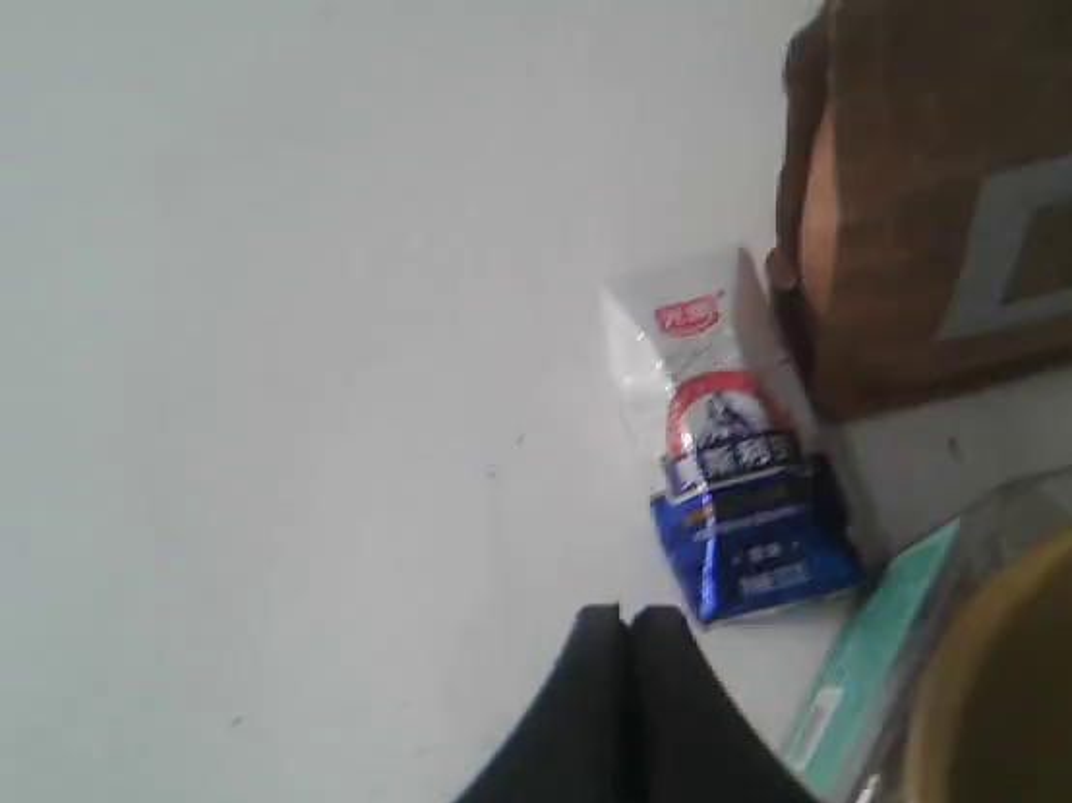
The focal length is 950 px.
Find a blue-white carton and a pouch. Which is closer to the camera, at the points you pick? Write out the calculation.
Blue-white carton: at (732, 465), depth ≈ 25.0 cm
Pouch: at (1007, 192), depth ≈ 20.2 cm
Comparison: 20.2 < 25.0
Closer: pouch
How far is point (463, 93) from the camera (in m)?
0.36
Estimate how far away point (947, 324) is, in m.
0.25
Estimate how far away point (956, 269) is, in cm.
22.3
